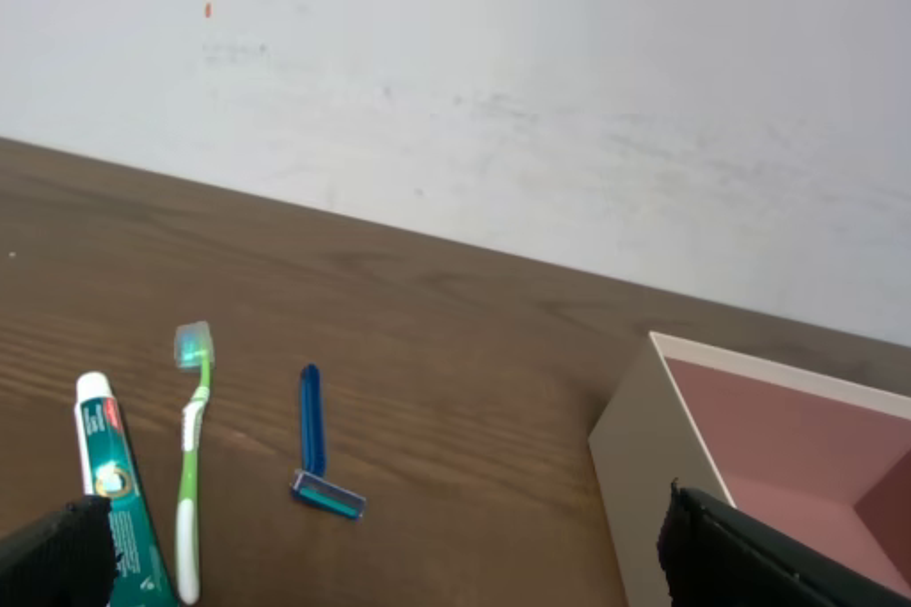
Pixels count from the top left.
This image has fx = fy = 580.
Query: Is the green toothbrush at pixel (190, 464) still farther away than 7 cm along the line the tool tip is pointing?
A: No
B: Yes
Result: B: Yes
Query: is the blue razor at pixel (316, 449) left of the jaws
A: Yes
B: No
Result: A: Yes
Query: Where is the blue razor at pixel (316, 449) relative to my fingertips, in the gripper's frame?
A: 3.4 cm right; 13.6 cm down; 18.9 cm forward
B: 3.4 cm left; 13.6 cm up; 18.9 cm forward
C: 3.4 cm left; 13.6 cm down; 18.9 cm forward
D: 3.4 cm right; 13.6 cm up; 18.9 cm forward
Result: C: 3.4 cm left; 13.6 cm down; 18.9 cm forward
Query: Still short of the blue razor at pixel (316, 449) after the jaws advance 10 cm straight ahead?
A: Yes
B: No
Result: A: Yes
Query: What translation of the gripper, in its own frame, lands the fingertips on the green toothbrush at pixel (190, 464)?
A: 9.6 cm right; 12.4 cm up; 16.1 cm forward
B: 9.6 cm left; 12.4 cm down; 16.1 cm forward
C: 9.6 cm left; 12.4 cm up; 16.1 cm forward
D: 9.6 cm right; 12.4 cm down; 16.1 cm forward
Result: B: 9.6 cm left; 12.4 cm down; 16.1 cm forward
